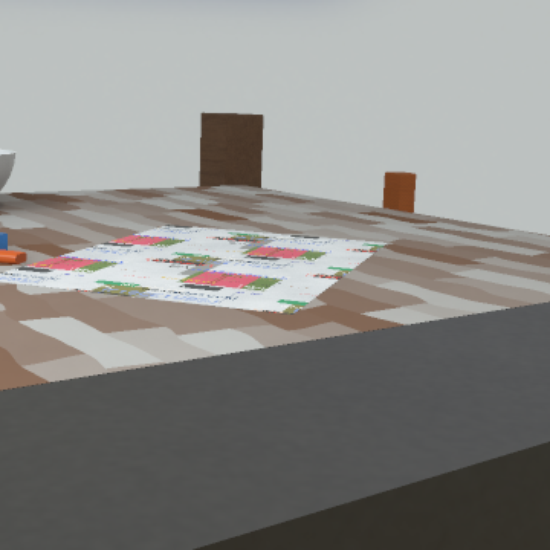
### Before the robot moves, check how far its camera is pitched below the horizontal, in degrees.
11

